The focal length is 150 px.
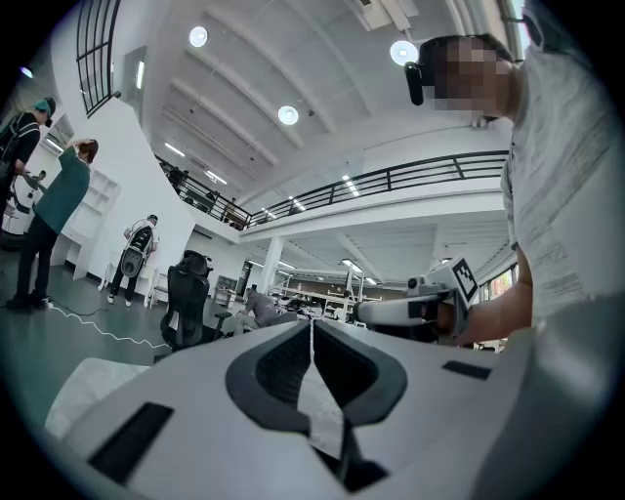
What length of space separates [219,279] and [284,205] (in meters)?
4.307

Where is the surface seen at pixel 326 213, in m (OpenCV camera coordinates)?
(0.291, -0.739, 3.003)

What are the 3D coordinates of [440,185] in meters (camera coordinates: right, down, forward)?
(2.051, -1.023, 1.811)

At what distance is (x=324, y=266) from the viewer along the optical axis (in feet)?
21.364

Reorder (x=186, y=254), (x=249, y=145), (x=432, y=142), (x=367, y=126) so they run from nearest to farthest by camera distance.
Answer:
(x=186, y=254), (x=432, y=142), (x=367, y=126), (x=249, y=145)

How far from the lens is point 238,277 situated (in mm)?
6422

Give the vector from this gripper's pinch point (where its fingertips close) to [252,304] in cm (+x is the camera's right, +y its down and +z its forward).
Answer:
(-96.8, 83.2, 207.0)

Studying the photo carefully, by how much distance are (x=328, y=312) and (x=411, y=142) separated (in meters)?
8.488

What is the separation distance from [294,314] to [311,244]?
9.969 ft

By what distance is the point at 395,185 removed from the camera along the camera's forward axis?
8.619ft

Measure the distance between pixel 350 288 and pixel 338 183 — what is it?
2646 millimetres

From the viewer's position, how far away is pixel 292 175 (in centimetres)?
538.8

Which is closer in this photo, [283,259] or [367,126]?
[367,126]

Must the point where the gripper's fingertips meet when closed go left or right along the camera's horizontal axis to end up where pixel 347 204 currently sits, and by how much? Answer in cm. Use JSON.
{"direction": "right", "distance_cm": 66.6}

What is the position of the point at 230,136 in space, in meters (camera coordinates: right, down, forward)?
(-3.556, -4.922, 5.020)

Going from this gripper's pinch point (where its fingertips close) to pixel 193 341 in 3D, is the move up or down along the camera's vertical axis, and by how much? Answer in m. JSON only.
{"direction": "down", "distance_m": 0.764}

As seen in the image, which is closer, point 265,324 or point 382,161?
point 265,324

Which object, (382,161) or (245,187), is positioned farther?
(245,187)

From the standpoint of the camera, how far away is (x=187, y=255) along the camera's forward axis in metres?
1.136

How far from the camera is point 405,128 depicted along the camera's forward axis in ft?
9.574

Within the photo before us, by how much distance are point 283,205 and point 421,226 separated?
4142mm

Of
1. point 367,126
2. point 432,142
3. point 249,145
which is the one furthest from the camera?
point 249,145

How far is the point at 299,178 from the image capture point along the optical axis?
263.28 inches

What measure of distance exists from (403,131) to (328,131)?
8.630 ft

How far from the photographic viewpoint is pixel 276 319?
6.597 ft

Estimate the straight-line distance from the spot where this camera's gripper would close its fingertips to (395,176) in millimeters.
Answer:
3461

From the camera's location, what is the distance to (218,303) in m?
5.638
